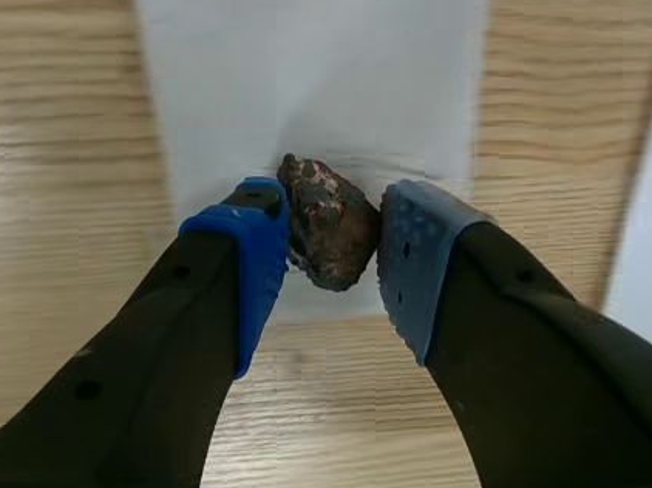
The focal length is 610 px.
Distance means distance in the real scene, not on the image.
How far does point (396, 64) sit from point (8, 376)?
12.9 centimetres

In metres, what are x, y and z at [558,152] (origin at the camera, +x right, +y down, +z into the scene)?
(0.050, -0.020, 0.135)

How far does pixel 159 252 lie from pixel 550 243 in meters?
0.093

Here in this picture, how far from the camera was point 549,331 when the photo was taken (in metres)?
0.090

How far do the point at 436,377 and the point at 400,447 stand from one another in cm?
6.8

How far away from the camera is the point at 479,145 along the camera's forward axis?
0.133m

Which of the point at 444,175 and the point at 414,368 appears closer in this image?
the point at 444,175

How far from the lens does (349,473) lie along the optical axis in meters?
0.192

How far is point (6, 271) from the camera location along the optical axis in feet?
0.461

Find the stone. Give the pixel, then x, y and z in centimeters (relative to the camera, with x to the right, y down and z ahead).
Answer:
(326,223), at (0.0, -0.5, 13.2)

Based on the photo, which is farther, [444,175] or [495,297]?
[444,175]

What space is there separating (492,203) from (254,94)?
63 millimetres

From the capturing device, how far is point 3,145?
0.123 meters

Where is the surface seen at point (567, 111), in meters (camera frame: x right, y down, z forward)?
(0.051, -0.028, 0.130)

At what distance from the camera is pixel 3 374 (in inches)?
6.24

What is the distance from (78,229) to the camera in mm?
136

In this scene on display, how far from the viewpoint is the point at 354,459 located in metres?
0.189

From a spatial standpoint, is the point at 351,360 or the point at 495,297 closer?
the point at 495,297
